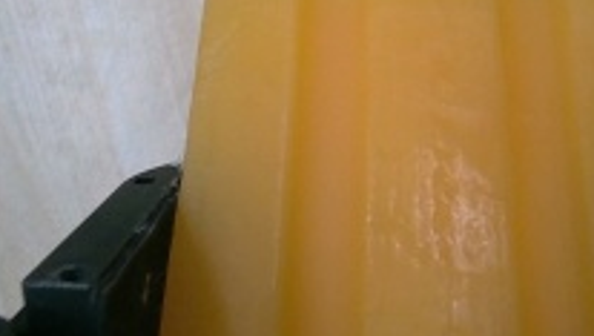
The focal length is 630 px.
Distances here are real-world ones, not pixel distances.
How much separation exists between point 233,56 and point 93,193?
0.11m

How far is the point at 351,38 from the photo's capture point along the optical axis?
8.6cm

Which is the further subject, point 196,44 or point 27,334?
point 196,44

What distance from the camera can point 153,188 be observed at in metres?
0.09

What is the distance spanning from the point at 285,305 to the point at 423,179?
0.02m

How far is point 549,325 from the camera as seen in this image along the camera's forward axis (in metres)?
0.07

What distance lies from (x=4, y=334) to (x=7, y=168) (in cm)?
12.6

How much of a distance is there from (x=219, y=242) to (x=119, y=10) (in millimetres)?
124

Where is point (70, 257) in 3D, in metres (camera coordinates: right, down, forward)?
(-0.024, 0.010, 0.070)

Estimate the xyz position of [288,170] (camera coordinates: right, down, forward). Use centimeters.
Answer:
(-0.1, 0.0, 8.0)

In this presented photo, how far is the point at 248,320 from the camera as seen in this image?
0.07 m

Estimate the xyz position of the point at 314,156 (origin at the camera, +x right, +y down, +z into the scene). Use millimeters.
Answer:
(2, -2, 81)

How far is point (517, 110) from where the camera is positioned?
0.08 metres

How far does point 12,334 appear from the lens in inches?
2.62

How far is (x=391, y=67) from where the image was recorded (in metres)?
0.08

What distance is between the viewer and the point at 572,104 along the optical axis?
0.08m

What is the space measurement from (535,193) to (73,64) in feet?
0.47

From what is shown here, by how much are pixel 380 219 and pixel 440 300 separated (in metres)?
0.01

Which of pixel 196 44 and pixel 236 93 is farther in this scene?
pixel 196 44

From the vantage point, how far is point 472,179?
3.03 inches

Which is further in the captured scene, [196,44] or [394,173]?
[196,44]
